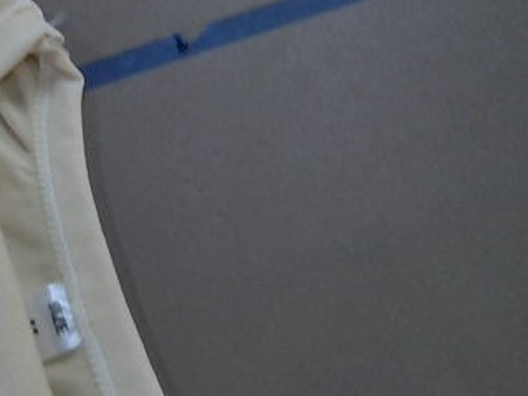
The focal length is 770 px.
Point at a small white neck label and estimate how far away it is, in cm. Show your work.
Position in the image: (57, 337)
Opposite edges: (41, 288), (63, 354)
Apparent size = √((63 − 41)² + (354 − 288)²) = 70 px
True size ≈ 2.0 cm
Distance from the camera = focal length × true size / apparent size = 770 × 2.0 / 70 = 22.0 cm
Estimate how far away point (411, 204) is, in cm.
22.0
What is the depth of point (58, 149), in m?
0.240
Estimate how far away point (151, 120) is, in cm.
24.3
